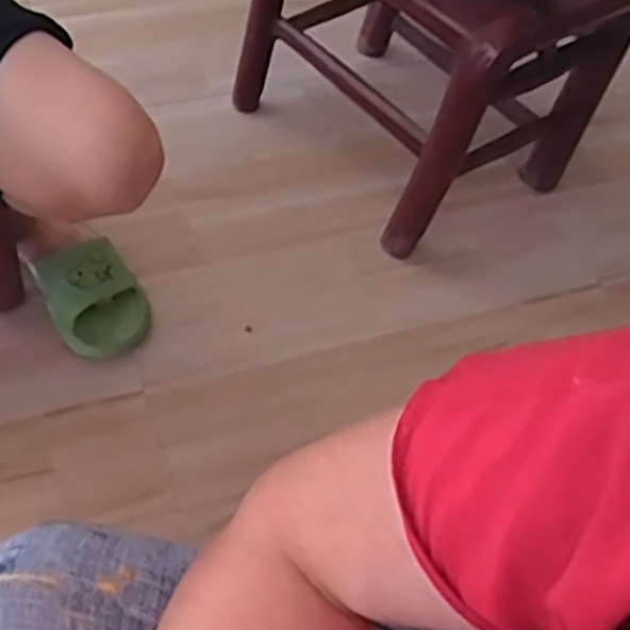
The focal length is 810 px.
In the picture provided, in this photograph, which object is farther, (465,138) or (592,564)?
(465,138)

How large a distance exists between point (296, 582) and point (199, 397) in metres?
0.549

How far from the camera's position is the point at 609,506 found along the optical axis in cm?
25.3

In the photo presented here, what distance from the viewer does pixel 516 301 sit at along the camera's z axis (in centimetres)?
108.8

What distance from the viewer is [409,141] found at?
1006 mm

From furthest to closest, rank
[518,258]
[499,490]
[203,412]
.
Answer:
[518,258], [203,412], [499,490]

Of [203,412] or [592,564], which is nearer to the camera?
[592,564]

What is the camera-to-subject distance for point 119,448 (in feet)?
2.824

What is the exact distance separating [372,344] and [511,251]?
25.4 cm

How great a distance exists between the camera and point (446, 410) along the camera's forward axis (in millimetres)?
324

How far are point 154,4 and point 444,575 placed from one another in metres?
1.150

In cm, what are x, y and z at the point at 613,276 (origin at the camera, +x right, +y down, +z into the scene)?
(35.9, -5.4, 110.8)

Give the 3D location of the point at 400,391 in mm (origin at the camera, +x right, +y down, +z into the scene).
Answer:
(86, 80, 938)

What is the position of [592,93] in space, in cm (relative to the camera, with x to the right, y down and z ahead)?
(32.7, -27.4, 105.5)

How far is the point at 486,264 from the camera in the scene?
1.097 metres

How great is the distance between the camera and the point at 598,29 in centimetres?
94.5

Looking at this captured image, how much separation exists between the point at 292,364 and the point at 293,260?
16.3 centimetres

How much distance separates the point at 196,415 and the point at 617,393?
68.2cm

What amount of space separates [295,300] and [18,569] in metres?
0.648

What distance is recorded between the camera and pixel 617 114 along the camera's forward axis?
1.308 m

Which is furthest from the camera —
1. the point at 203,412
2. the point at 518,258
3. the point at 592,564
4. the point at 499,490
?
the point at 518,258

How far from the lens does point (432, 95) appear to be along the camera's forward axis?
127.0 cm
